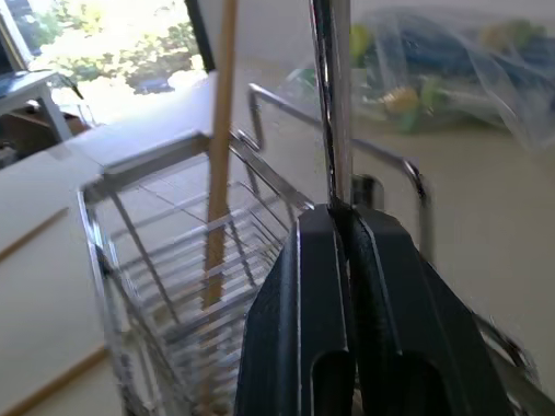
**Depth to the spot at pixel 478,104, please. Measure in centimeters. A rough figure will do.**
40 centimeters

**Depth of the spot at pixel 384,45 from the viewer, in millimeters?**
480 millimeters

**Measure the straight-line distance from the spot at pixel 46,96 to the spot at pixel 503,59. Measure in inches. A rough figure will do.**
50 inches

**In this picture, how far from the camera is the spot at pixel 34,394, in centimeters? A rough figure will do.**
29 centimeters

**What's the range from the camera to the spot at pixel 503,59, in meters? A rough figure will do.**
0.43 meters

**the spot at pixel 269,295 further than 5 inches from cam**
No

